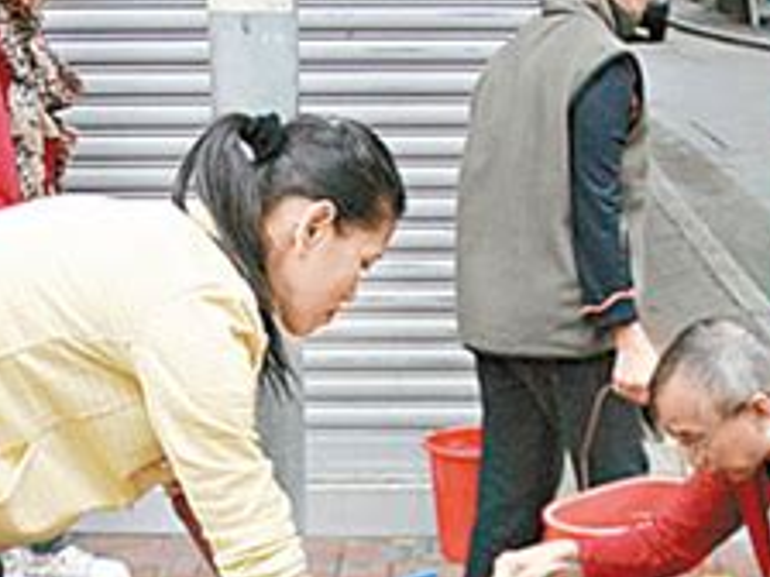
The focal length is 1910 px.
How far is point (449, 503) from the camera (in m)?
5.26
